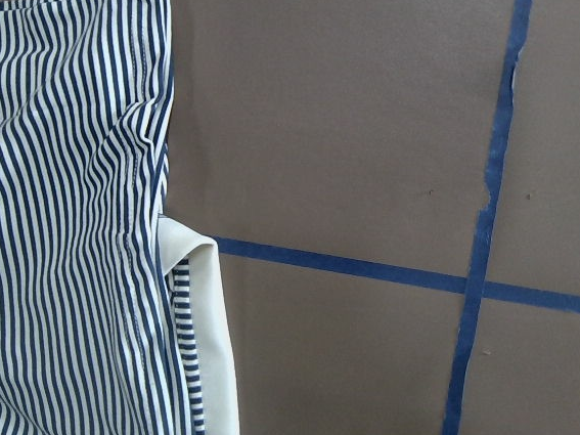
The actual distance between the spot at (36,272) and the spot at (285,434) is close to 18.1 cm.
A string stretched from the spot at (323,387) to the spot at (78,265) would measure 16.3 cm.
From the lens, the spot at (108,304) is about 27.1 cm away.
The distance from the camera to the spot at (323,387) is 29.2 cm.
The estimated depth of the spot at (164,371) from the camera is 27.0 cm.
